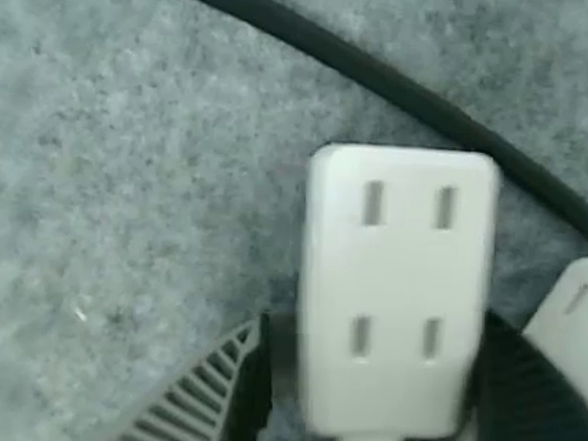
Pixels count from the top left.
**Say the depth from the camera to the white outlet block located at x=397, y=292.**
100 mm

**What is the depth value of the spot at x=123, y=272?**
116 mm

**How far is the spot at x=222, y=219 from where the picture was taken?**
117 mm

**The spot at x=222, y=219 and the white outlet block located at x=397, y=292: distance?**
36 mm

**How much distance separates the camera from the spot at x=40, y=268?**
114 mm

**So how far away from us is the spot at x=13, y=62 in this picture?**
108 mm

